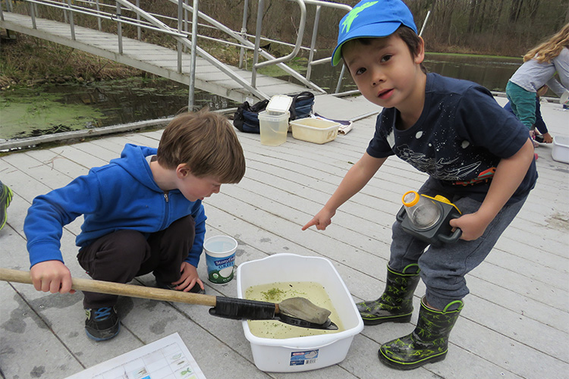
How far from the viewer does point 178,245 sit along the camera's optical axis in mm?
1177

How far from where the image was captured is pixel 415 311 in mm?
1313

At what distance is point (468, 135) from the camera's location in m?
0.89

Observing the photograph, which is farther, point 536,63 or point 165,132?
point 536,63

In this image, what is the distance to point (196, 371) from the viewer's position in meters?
1.00

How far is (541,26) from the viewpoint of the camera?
16.8 m

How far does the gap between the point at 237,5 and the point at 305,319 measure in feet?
34.9

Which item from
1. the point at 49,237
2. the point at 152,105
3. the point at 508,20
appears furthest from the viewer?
the point at 508,20

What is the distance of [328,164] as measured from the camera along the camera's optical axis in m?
2.61

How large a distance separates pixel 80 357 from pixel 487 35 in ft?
70.2

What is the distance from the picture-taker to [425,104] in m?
0.92

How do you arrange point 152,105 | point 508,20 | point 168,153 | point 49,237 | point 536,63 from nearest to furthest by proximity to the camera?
point 49,237 → point 168,153 → point 536,63 → point 152,105 → point 508,20

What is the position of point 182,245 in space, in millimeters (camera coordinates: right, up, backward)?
(-341, -189, -1185)

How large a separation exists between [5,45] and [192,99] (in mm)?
5118

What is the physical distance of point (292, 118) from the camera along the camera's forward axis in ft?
10.6

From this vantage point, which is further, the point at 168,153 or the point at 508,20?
the point at 508,20

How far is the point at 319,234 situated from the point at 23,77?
6.01 m

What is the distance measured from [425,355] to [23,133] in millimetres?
3966

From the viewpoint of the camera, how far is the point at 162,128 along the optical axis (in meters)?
3.05

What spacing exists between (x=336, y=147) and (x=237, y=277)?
2.08 m

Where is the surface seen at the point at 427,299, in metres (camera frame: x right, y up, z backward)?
(0.43, -0.34, -1.08)

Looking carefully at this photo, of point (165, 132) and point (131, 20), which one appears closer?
point (165, 132)

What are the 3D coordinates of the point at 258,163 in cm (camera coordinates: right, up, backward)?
(-19, 19, -251)
